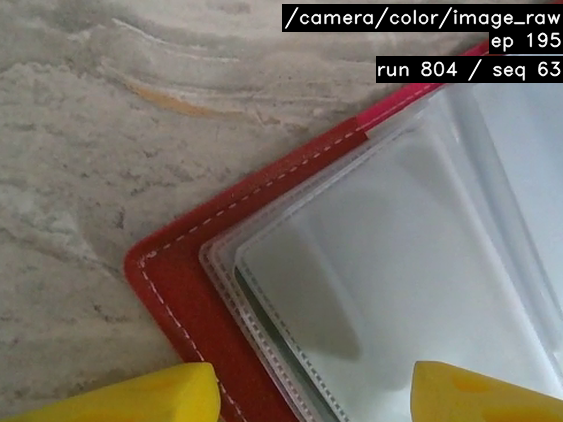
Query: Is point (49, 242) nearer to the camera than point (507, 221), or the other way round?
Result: point (49, 242)
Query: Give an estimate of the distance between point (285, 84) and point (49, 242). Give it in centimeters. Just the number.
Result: 5.6
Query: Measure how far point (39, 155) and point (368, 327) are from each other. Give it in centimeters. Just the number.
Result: 7.6
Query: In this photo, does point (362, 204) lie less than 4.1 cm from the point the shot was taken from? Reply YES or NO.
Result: NO.
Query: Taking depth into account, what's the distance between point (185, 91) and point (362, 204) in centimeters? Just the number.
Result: 4.5
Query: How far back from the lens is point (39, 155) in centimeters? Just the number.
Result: 8.3
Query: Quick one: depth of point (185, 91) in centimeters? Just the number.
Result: 9.1
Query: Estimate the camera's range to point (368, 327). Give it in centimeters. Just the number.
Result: 10.2
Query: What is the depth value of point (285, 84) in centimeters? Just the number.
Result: 9.9
